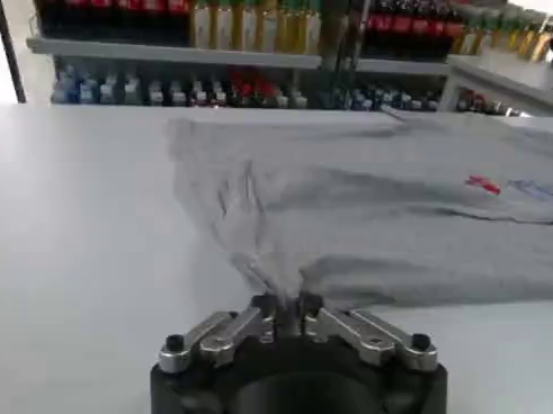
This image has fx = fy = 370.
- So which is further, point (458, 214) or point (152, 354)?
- Point (458, 214)
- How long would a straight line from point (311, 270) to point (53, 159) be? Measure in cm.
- Around 27.0 cm
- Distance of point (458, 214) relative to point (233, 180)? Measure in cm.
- Around 21.0 cm
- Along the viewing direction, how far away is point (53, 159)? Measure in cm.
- Around 34.3 cm
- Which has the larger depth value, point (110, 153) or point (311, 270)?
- Point (110, 153)
